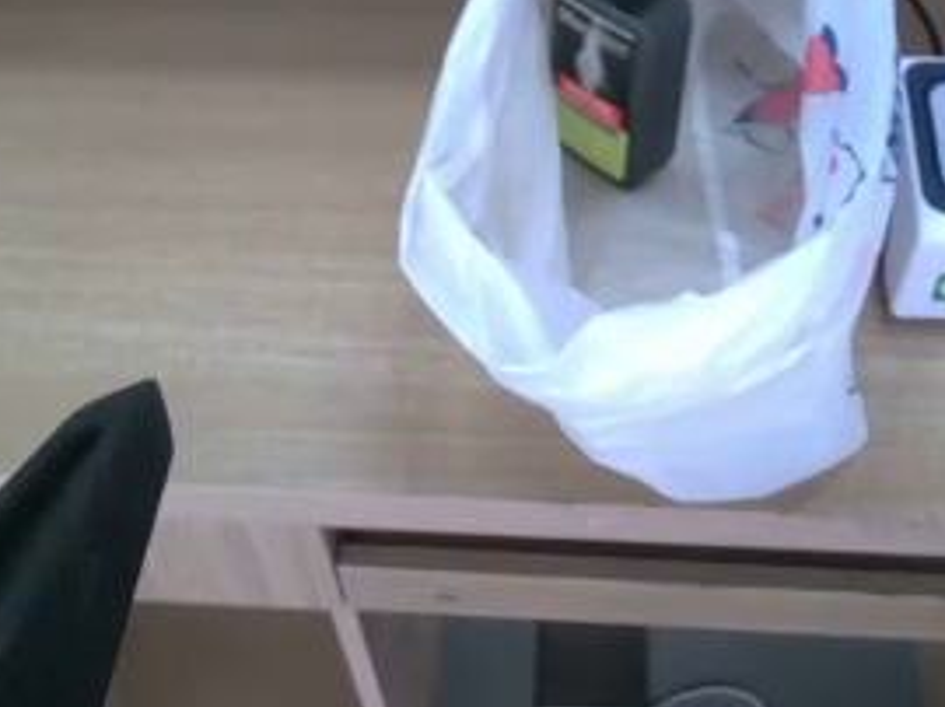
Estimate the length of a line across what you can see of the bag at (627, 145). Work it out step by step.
Actual size ≈ 18.5 cm
Edge pixels: (430, 124), (892, 175)
Size in the image = sqrt((892 - 430)^2 + (175 - 124)^2) = 465 px
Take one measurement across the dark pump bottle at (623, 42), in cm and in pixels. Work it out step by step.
Actual size ≈ 6.4 cm
Edge pixels: (551, 38), (687, 47)
Size in the image = sqrt((687 - 551)^2 + (47 - 38)^2) = 136 px
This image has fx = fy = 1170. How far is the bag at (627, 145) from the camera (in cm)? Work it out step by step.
Depth = focal length * actual size / size in the image = 1170 * 18.5 / 465 = 46.5 cm
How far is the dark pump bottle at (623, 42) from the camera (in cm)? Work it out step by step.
Depth = focal length * actual size / size in the image = 1170 * 6.4 / 136 = 55.1 cm
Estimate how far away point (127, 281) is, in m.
0.562
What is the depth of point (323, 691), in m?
1.076
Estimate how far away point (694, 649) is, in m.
1.224
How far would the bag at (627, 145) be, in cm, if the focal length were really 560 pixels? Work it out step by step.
Depth = focal length * actual size / size in the image = 560 * 18.5 / 465 = 22.3 cm
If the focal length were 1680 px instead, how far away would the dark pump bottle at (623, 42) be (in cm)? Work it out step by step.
Depth = focal length * actual size / size in the image = 1680 * 6.4 / 136 = 79.1 cm
